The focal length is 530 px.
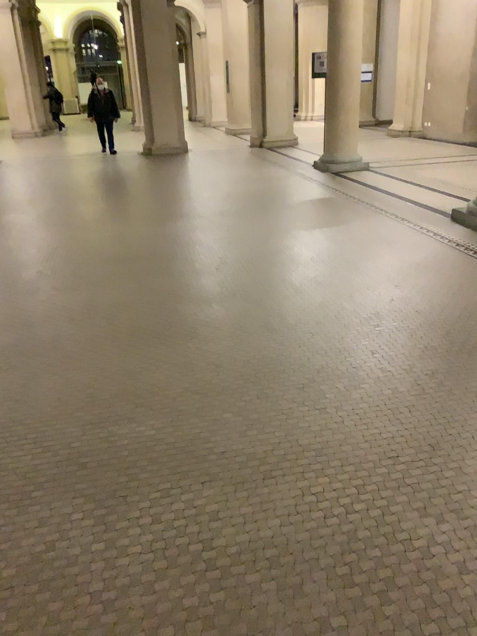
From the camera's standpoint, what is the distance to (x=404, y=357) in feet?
9.30

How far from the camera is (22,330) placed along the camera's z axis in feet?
11.1

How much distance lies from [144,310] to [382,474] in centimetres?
208

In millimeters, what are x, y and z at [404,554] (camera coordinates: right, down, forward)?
(529, 767, 1667)

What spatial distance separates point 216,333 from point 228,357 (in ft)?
1.08

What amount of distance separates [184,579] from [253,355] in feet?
4.85

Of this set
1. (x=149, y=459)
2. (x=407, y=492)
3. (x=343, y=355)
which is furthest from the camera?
(x=343, y=355)

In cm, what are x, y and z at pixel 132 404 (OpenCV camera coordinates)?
(-51, 45, 254)

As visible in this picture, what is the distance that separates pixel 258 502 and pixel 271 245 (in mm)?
3116

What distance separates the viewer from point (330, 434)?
226 centimetres

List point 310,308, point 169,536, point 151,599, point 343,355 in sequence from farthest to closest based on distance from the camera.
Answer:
1. point 310,308
2. point 343,355
3. point 169,536
4. point 151,599

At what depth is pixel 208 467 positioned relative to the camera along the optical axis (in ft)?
6.87

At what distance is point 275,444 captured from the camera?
2.21m

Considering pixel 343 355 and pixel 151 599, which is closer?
pixel 151 599

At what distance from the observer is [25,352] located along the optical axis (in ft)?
10.2

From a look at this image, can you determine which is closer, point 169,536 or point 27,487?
point 169,536

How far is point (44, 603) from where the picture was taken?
1.55 meters

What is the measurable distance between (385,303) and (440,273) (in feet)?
2.61

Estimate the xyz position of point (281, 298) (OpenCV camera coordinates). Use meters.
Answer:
(0.30, -0.09, 3.68)

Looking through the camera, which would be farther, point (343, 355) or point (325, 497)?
point (343, 355)

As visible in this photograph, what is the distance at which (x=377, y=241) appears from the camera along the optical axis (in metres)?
4.88

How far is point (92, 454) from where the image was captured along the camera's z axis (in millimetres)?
2193

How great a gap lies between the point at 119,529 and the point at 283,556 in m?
0.57
